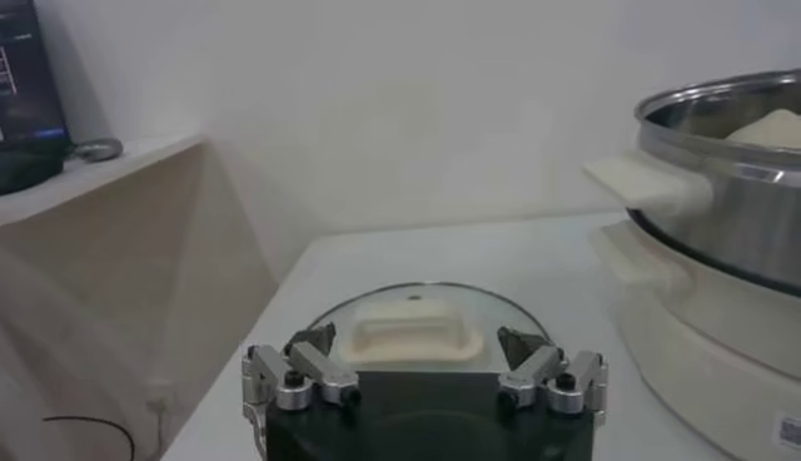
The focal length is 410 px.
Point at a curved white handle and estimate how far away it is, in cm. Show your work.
Position in the image: (646, 183)
Endpoints: (587, 174), (711, 191)
Size in pixels = sqrt((711 - 587)**2 + (191 - 174)**2) = 125 px
Actual size ~ 7.5 cm
Distance = focal length * actual size / size in pixels = 410 * 7.5 / 125 = 24.6 cm
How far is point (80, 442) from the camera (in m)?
1.094
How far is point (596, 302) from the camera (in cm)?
45.6
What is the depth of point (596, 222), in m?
0.616
